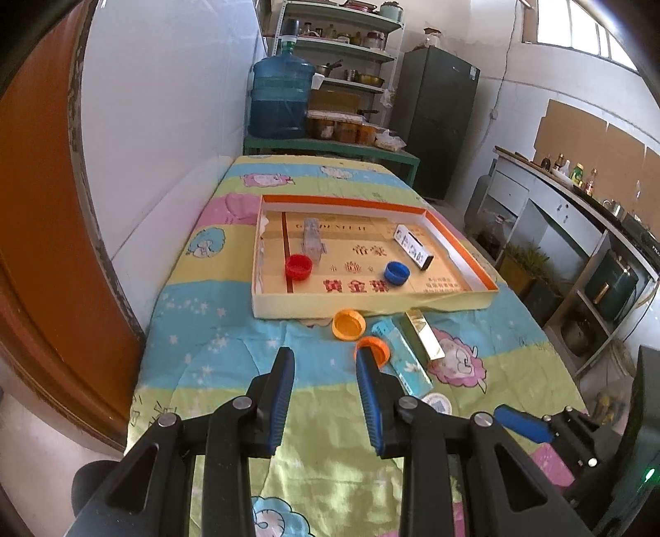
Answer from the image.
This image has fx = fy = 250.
Tell me the distance from the viewpoint to the surface at (x=478, y=401). In centimetres, please. Answer in a sentence.
In camera coordinates, the surface at (x=478, y=401) has a depth of 19.1 cm.
Identify whichever of the surface at (x=372, y=256) and the surface at (x=519, y=369) lies farther from the camera. Answer in a sentence.
When the surface at (x=372, y=256) and the surface at (x=519, y=369) are compared by camera distance, the farther is the surface at (x=372, y=256).
What's the depth to the surface at (x=320, y=374), in centimetres? Answer in a sentence.
The surface at (x=320, y=374) has a depth from the camera of 19.9 cm.
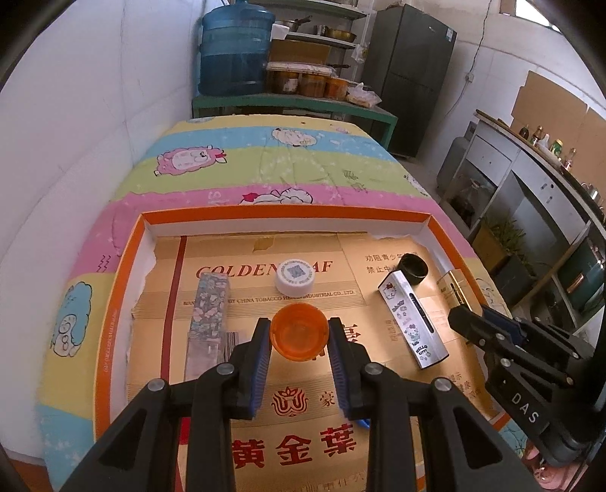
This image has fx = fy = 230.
Tell me the distance from the viewpoint to the surface at (x=486, y=164). In centimetres, please. Answer in a sentence.
In camera coordinates, the surface at (x=486, y=164) has a depth of 87.5 cm.
Identify whichever of the surface at (x=261, y=177) and the surface at (x=451, y=326) lies farther from the camera. Answer in a sentence.
When the surface at (x=261, y=177) and the surface at (x=451, y=326) are compared by camera distance, the farther is the surface at (x=261, y=177).
What's the depth to the surface at (x=137, y=133), in centimetres? Answer in a sentence.
The surface at (x=137, y=133) has a depth from the camera of 29.5 cm.
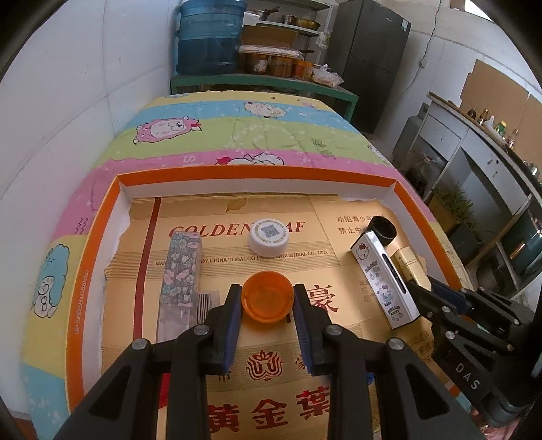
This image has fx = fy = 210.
Tell me the distance from the viewpoint to the surface at (x=347, y=247). In centimetres, please. Answer in a sentence.
In camera coordinates, the surface at (x=347, y=247) has a depth of 17.0 cm.
Identify whichever of the surface at (x=370, y=331) and the surface at (x=128, y=151) lies farther from the camera. Answer in a sentence.
When the surface at (x=370, y=331) and the surface at (x=128, y=151) are compared by camera distance, the farther is the surface at (x=128, y=151).
What's the depth to the surface at (x=131, y=331), in centimetres? Answer in a sentence.
The surface at (x=131, y=331) has a depth from the camera of 10.1 cm.
